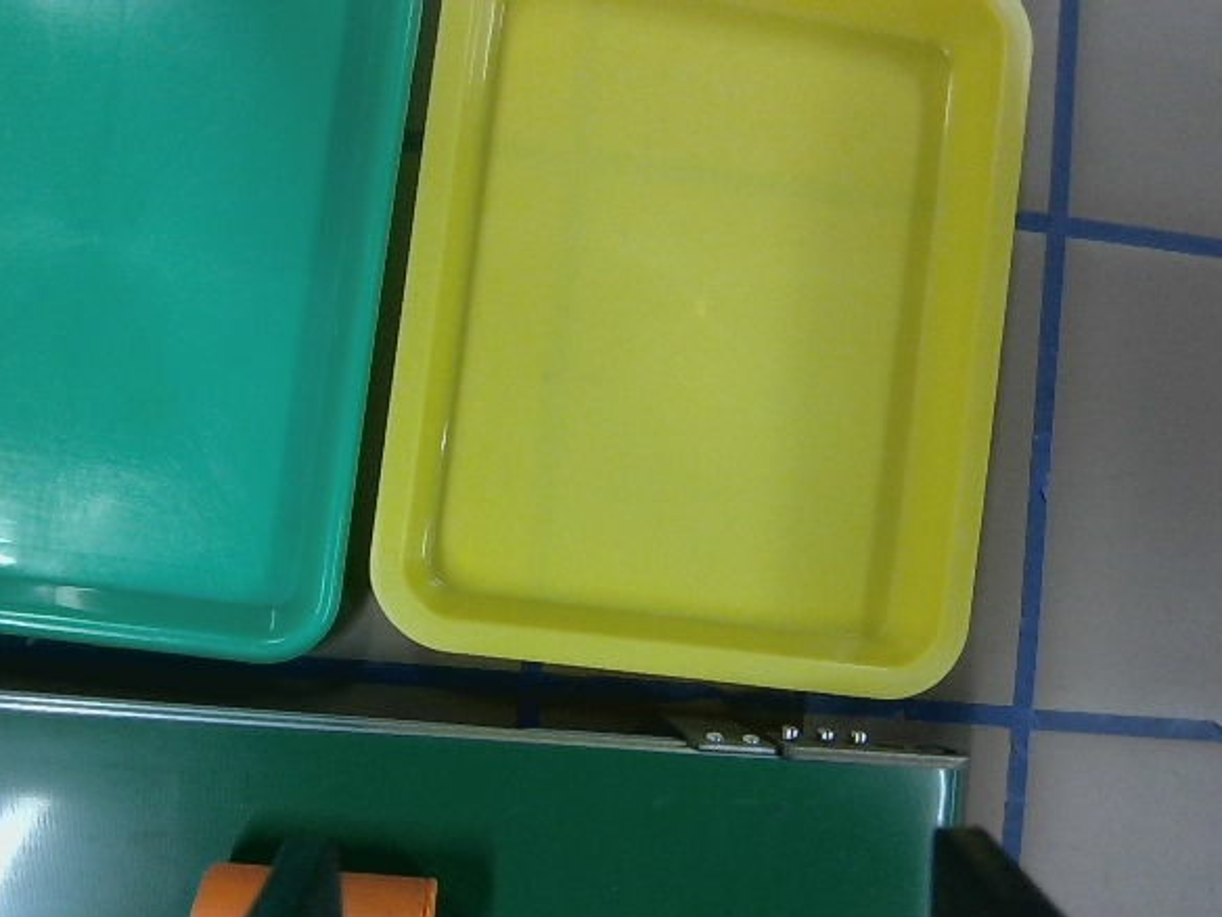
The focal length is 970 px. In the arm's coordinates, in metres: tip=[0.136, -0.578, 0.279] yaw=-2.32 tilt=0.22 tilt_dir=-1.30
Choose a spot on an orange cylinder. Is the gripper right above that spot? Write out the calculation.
Orange cylinder: at (388, 909)
Going straight down, the gripper lands at: (515, 681)
Offset right in the image: about -0.051 m
Offset up in the image: about -0.071 m
Image right, in the arm's axes = (cos(yaw), sin(yaw)) = (cos(-2.32), sin(-2.32)) = (-0.681, -0.732)
Image up, in the arm's axes = (-sin(yaw), cos(yaw)) = (0.732, -0.681)
Move = offset right * image right + offset up * image up = -0.051 * (-0.681, -0.732) + (-0.071) * (0.732, -0.681) = (-0.017, 0.086) m
Target = tip + move = (0.136, -0.578) + (-0.017, 0.086) = (0.119, -0.492) m
Length of the move = sqrt((-0.017)^2 + 0.086^2) = 0.088 m
Lined up (within 0.02 m)? 0.088 >= 0.02, so no
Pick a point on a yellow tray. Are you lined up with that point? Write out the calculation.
Yellow tray: at (699, 365)
Going straight down, the gripper lands at: (515, 681)
Offset right in the image: about 0.087 m
Offset up in the image: about 0.141 m
Image right, in the arm's axes = (cos(yaw), sin(yaw)) = (cos(-2.32), sin(-2.32)) = (-0.681, -0.732)
Image up, in the arm's axes = (-sin(yaw), cos(yaw)) = (0.732, -0.681)
Move = offset right * image right + offset up * image up = 0.087 * (-0.681, -0.732) + 0.141 * (0.732, -0.681) = (0.044, -0.160) m
Target = tip + move = (0.136, -0.578) + (0.044, -0.160) = (0.180, -0.738) m
Length of the move = sqrt(0.044^2 + (-0.160)^2) = 0.166 m
Lined up (within 0.02 m)? 0.166 >= 0.02, so no
